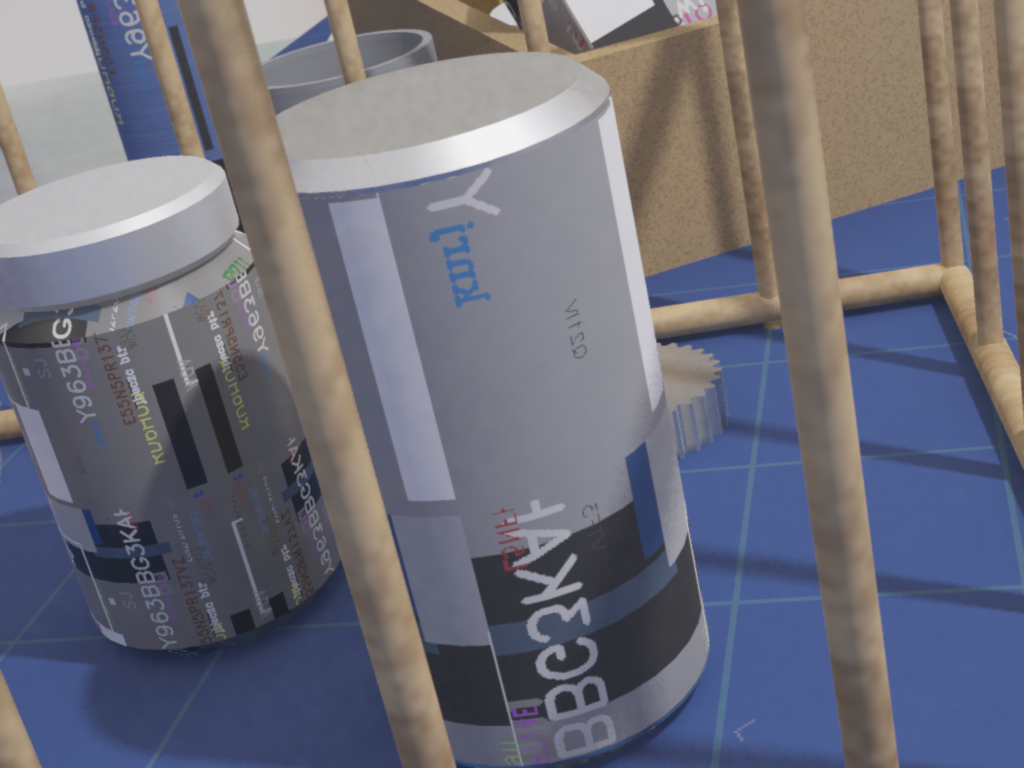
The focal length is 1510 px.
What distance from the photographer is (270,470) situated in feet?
1.09

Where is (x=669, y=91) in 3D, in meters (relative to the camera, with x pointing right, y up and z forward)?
(0.050, 0.093, 0.479)

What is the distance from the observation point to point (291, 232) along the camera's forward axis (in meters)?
0.15

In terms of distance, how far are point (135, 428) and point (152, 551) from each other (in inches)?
1.17

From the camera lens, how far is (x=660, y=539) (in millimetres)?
274

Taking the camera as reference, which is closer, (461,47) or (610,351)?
(610,351)

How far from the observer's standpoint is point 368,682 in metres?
0.32

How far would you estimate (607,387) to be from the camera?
0.26 meters

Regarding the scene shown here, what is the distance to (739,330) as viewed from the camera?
1.461ft

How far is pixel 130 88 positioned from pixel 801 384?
0.48 metres

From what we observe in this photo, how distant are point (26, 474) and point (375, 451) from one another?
0.24 m

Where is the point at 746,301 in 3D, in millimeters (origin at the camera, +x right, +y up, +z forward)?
(68, 24, 438)

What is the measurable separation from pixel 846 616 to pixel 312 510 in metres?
0.20

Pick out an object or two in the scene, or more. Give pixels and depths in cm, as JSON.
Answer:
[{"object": "jar", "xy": [159, 406], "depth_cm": 31.4}]

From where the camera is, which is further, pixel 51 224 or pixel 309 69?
pixel 309 69

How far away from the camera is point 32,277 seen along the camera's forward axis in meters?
0.30

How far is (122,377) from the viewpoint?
1.016 feet
